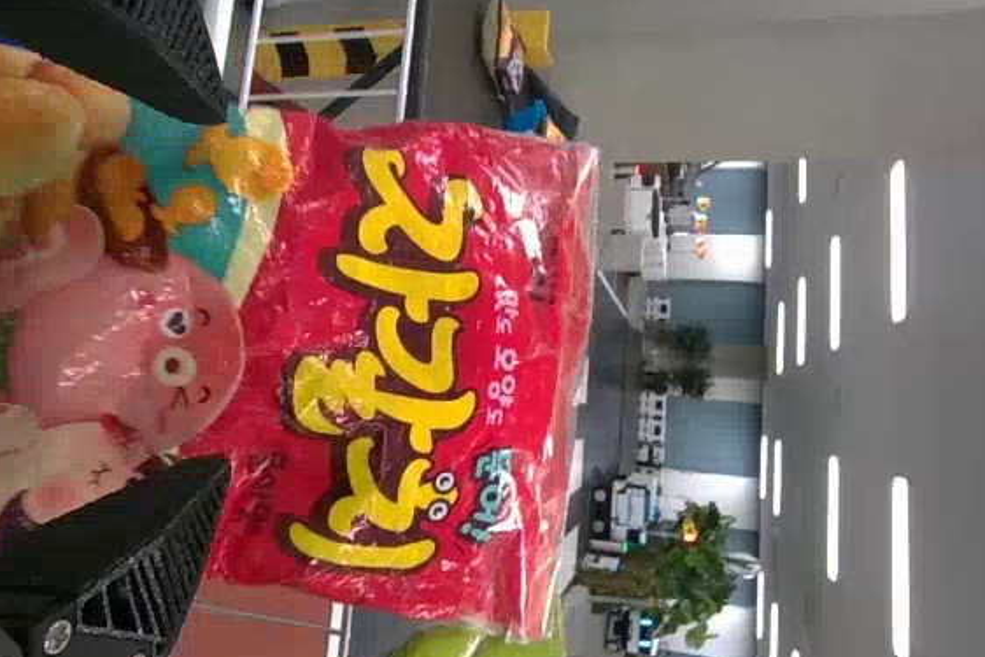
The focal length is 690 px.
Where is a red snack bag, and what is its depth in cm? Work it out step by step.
Location: (418, 303)
Endpoints: (354, 601), (438, 124)
Apparent size = sqrt((438 - 354)^2 + (601 - 124)^2) = 484 px
True size ≈ 14.5 cm
Distance from the camera = focal length * true size / apparent size = 690 * 14.5 / 484 = 20.7 cm
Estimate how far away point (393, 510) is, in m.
0.20
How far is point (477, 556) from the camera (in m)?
0.21
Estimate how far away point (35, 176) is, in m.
0.17
